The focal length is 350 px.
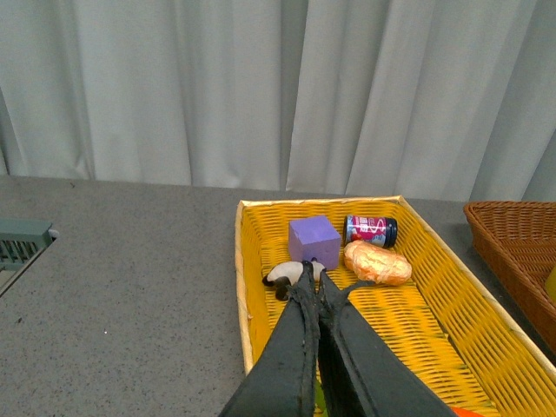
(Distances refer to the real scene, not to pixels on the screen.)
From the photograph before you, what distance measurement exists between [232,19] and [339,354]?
60.4 cm

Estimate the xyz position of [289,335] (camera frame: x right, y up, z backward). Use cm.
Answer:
(0.3, -2.5, -7.1)

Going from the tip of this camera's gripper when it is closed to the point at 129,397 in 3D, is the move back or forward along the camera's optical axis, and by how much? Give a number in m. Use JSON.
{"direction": "forward", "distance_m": 0.243}

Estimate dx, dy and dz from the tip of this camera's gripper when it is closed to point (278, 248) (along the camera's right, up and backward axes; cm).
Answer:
(-0.9, -3.6, -44.7)

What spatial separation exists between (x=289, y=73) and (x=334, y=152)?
0.17 meters

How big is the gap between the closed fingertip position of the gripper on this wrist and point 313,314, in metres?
0.03

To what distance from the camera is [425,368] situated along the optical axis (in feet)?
1.25

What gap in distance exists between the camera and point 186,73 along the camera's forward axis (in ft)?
2.05

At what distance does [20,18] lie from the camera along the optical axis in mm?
573

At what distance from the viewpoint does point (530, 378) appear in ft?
1.08

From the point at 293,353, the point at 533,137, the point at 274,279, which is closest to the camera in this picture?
the point at 293,353

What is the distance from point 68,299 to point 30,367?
0.326 ft

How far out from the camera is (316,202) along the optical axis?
0.57 metres

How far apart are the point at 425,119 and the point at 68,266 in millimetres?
655

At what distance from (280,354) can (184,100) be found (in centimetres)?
65.2

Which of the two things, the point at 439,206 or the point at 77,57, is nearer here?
the point at 77,57

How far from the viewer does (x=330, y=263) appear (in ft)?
1.64

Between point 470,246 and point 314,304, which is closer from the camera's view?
point 314,304

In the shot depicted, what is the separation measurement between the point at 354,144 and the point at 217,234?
31.7 centimetres

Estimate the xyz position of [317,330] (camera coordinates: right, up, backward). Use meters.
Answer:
(0.009, -0.025, -0.075)

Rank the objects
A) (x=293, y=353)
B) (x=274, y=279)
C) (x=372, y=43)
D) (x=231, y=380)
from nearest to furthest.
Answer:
(x=293, y=353)
(x=231, y=380)
(x=274, y=279)
(x=372, y=43)

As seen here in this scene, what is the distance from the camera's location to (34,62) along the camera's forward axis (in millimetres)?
606

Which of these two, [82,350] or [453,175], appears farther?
[453,175]

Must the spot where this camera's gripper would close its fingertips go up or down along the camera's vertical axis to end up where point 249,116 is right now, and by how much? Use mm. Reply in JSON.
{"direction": "up", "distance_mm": 198}

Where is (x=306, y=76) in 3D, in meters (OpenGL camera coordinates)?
(0.048, 0.232, -0.583)

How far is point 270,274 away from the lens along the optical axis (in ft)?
1.48

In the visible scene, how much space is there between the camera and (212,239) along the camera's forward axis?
575mm
